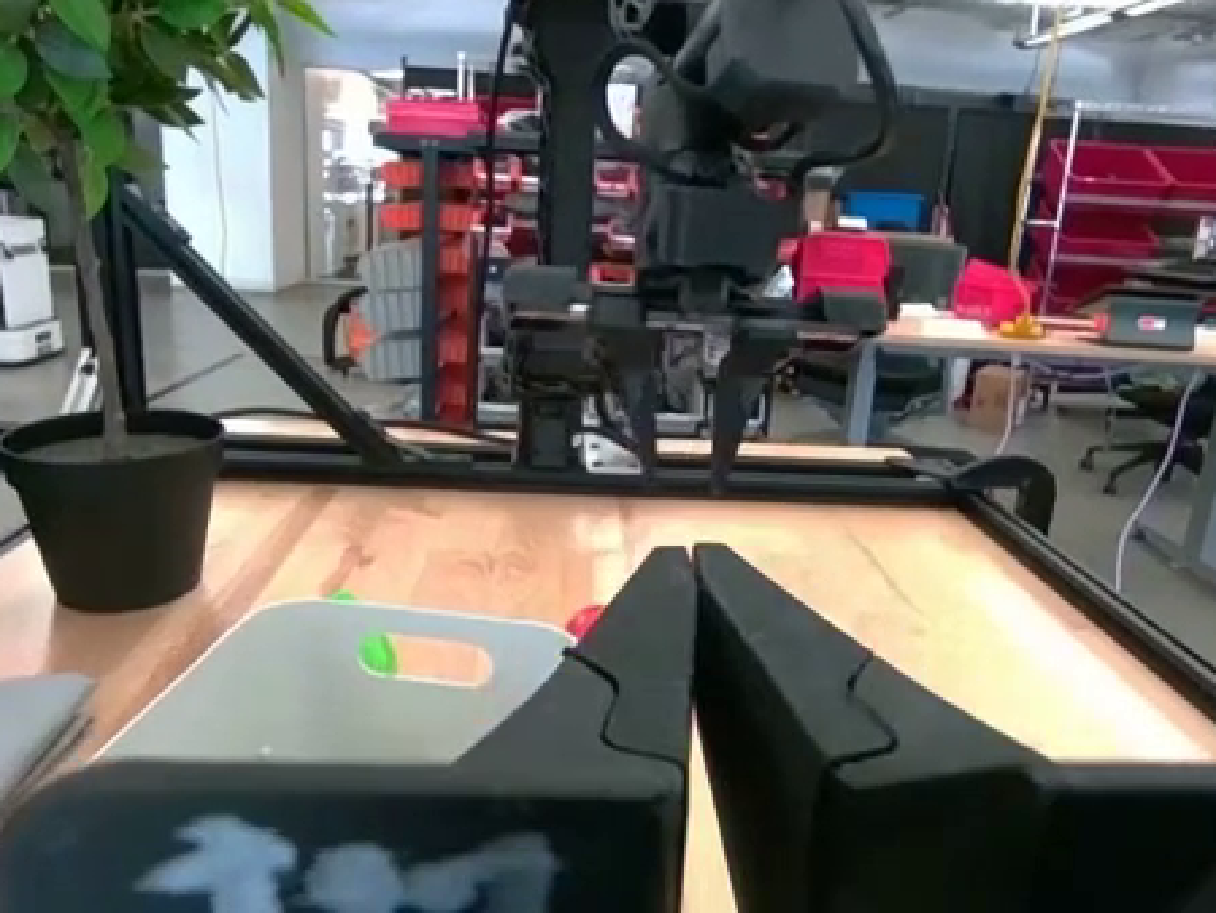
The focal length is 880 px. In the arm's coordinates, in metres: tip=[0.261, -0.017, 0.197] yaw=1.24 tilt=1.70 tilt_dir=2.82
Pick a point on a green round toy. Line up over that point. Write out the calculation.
Green round toy: pixel (376, 655)
Spot straight below the gripper: below the image
Offset right in the image ~ -0.095 m
Offset up in the image ~ 0.217 m
Image right, in the arm's axes = (cos(yaw), sin(yaw)) = (cos(1.24), sin(1.24)) = (0.325, 0.946)
Image up, in the arm's axes = (-sin(yaw), cos(yaw)) = (-0.946, 0.325)
Move = offset right * image right + offset up * image up = -0.095 * (0.325, 0.946) + 0.217 * (-0.946, 0.325) = (-0.236, -0.019) m
Goal = tip + move = (0.261, -0.017) + (-0.236, -0.019) = (0.025, -0.036) m
Length of the move = sqrt((-0.236)**2 + (-0.019)**2) = 0.237 m
Already lined up (within 0.02 m)? 0.237 >= 0.02, so no
